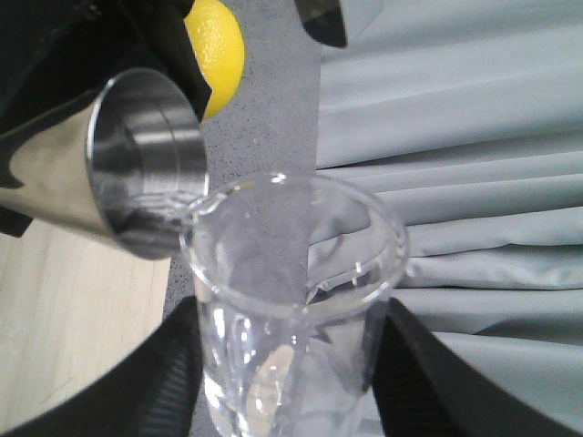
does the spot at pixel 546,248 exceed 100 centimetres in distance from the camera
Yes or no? No.
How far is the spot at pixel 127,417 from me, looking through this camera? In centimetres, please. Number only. 6.6
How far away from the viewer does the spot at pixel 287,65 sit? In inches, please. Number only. 23.7
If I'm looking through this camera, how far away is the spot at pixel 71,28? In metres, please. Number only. 0.128
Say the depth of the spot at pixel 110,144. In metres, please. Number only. 0.123
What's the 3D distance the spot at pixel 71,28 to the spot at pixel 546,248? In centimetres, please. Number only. 55.2
